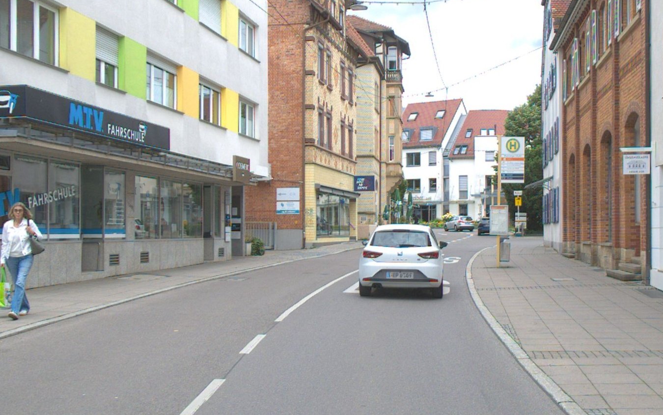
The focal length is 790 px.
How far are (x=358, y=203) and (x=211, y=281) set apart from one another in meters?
35.5

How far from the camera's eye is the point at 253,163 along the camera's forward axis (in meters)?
31.0

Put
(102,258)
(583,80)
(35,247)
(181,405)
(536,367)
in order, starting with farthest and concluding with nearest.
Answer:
(583,80) > (102,258) > (35,247) > (536,367) > (181,405)

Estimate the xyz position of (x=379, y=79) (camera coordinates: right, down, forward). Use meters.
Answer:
(3.59, -9.06, 58.86)

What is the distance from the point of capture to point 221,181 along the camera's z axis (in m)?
26.6

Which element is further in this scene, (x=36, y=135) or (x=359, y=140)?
(x=359, y=140)

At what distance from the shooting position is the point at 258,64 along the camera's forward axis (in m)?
31.8

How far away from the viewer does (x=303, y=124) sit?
3993 cm

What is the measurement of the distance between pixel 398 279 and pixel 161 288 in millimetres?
5684

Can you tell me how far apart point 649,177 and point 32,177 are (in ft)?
52.0

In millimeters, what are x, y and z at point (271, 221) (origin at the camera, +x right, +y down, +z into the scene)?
(-3002, 656, 40038)

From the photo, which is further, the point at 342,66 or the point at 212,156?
the point at 342,66

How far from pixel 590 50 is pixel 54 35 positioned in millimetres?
15743

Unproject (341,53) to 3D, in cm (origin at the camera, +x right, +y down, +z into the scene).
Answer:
(60, -841, 4568)

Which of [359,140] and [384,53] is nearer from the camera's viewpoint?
[359,140]

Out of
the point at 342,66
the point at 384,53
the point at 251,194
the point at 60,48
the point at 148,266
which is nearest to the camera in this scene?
the point at 60,48

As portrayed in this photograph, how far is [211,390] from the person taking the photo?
24.3 ft

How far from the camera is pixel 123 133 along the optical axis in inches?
737

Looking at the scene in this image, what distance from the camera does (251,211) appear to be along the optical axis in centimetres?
4047

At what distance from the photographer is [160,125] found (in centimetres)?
2306

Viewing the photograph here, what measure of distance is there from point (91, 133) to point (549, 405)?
1316 cm

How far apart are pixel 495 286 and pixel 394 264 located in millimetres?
3782

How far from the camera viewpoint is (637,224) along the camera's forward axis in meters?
19.7
